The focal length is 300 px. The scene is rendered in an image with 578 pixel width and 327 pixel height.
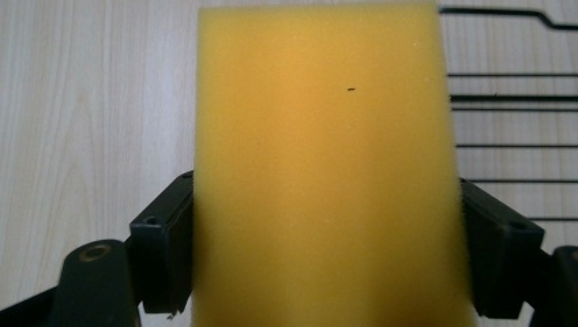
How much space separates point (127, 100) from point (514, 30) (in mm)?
242

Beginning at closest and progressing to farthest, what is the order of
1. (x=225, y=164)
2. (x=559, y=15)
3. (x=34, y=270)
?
1. (x=225, y=164)
2. (x=34, y=270)
3. (x=559, y=15)

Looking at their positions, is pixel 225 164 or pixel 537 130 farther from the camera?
pixel 537 130

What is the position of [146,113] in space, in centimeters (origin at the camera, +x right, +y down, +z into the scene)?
(-8.3, -3.0, 17.4)

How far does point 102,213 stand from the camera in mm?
167

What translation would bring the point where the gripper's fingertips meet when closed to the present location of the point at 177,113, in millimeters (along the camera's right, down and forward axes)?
(-74, -38, 62)

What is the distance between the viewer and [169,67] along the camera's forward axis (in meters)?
0.178

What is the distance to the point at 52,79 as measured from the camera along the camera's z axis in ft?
0.575

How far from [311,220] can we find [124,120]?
15.2 centimetres

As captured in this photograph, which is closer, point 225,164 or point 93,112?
point 225,164

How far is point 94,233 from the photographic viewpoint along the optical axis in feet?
0.544

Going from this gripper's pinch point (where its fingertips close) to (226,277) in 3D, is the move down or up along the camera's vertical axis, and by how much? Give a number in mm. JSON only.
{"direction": "down", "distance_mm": 18}

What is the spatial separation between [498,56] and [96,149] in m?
0.249

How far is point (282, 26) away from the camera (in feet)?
0.235

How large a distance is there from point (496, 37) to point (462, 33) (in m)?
0.021

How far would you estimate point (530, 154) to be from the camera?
175 mm

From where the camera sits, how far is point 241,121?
0.069 metres

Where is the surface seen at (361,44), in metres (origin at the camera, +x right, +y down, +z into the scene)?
(0.018, -0.028, 0.070)

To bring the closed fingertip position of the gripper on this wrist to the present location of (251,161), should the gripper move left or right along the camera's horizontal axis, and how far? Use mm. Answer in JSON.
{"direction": "left", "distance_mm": 17}

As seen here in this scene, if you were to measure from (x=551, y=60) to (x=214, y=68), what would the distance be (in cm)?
21.6

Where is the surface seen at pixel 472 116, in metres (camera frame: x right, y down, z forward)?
(0.111, -0.029, 0.177)

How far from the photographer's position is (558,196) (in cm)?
17.2

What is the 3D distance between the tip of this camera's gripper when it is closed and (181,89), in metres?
0.110

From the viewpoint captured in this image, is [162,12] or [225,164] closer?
[225,164]

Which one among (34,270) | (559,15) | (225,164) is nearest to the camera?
(225,164)

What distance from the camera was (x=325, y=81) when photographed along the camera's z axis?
2.71 inches
